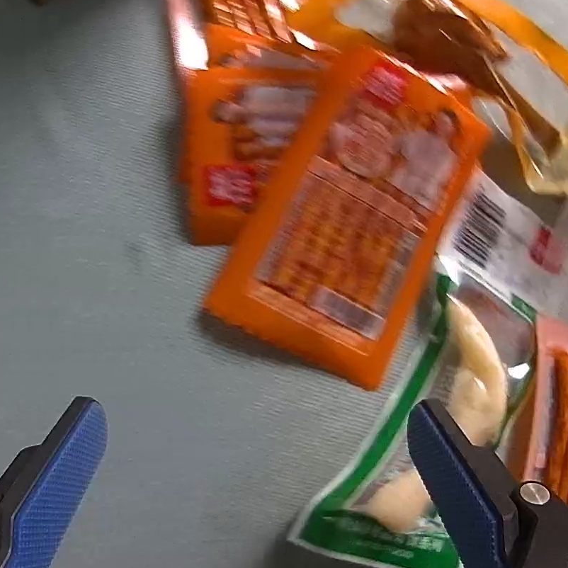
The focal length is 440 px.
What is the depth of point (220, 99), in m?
0.15
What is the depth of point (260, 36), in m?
0.16
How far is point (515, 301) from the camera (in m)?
0.15
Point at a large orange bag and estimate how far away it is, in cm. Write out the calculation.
Location: (324, 274)
Endpoints: (274, 172), (433, 251)
Span in pixels = √((433 - 274)² + (251 - 172)²) = 178 px
Real span ≈ 6.1 cm
Depth = focal length · real span / span in pixels = 440 · 6.1 / 178 = 15.1 cm
